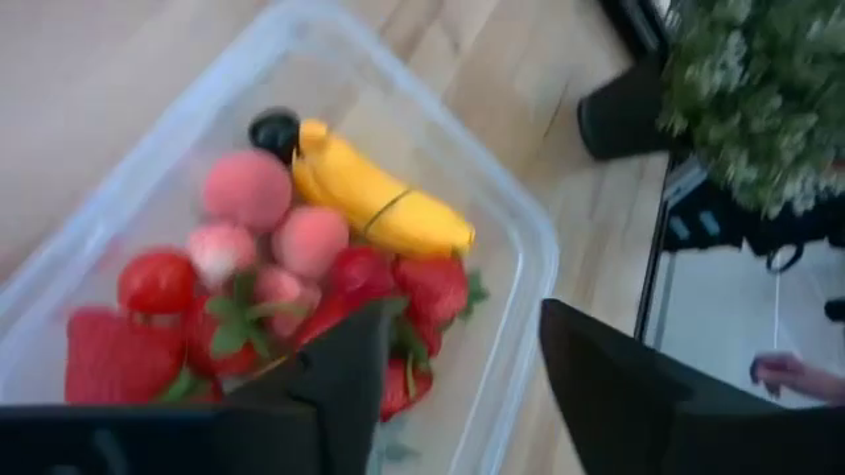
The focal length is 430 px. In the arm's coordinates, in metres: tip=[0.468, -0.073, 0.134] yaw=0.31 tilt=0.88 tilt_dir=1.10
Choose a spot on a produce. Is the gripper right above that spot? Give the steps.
Produce: pixel (312, 235)
Where the gripper would land: (316, 326)
Error right in the image ~ -0.005 m
Error up in the image ~ 0.035 m
Image right, in the arm's axes = (cos(yaw), sin(yaw)) = (cos(0.31), sin(0.31)) = (0.952, 0.305)
Image up, in the arm's axes = (-sin(yaw), cos(yaw)) = (-0.305, 0.952)
Move = error right * image right + error up * image up = -0.005 * (0.952, 0.305) + 0.035 * (-0.305, 0.952) = (-0.015, 0.032) m
Goal = tip + move = (0.468, -0.073) + (-0.015, 0.032) = (0.453, -0.041) m
Length of the move = sqrt((-0.015)**2 + 0.032**2) = 0.035 m
Lined up (within 0.02 m)? 0.035 >= 0.02, so no
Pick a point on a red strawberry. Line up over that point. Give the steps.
Red strawberry: pixel (124, 354)
Where the gripper would land: (316, 326)
Error right in the image ~ -0.063 m
Error up in the image ~ -0.010 m
Image right, in the arm's axes = (cos(yaw), sin(yaw)) = (cos(0.31), sin(0.31)) = (0.952, 0.305)
Image up, in the arm's axes = (-sin(yaw), cos(yaw)) = (-0.305, 0.952)
Move = error right * image right + error up * image up = -0.063 * (0.952, 0.305) + (-0.010) * (-0.305, 0.952) = (-0.057, -0.029) m
Goal = tip + move = (0.468, -0.073) + (-0.057, -0.029) = (0.411, -0.102) m
Length of the move = sqrt((-0.057)**2 + (-0.029)**2) = 0.064 m
Lined up already (within 0.02 m)? 0.064 >= 0.02, so no
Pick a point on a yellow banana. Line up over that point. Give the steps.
Yellow banana: pixel (409, 223)
Where the gripper would land: (316, 326)
Error right in the image ~ 0.038 m
Error up in the image ~ 0.047 m
Image right, in the arm's axes = (cos(yaw), sin(yaw)) = (cos(0.31), sin(0.31)) = (0.952, 0.305)
Image up, in the arm's axes = (-sin(yaw), cos(yaw)) = (-0.305, 0.952)
Move = error right * image right + error up * image up = 0.038 * (0.952, 0.305) + 0.047 * (-0.305, 0.952) = (0.022, 0.056) m
Goal = tip + move = (0.468, -0.073) + (0.022, 0.056) = (0.490, -0.017) m
Length of the move = sqrt(0.022**2 + 0.056**2) = 0.060 m
Lined up already (within 0.02 m)? 0.060 >= 0.02, so no
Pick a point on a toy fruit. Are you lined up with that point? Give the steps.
Toy fruit: pixel (247, 178)
Where the gripper would land: (316, 326)
Error right in the image ~ -0.033 m
Error up in the image ~ 0.054 m
Image right, in the arm's axes = (cos(yaw), sin(yaw)) = (cos(0.31), sin(0.31)) = (0.952, 0.305)
Image up, in the arm's axes = (-sin(yaw), cos(yaw)) = (-0.305, 0.952)
Move = error right * image right + error up * image up = -0.033 * (0.952, 0.305) + 0.054 * (-0.305, 0.952) = (-0.048, 0.041) m
Goal = tip + move = (0.468, -0.073) + (-0.048, 0.041) = (0.420, -0.032) m
Length of the move = sqrt((-0.048)**2 + 0.041**2) = 0.063 m
Lined up (within 0.02 m)? 0.063 >= 0.02, so no
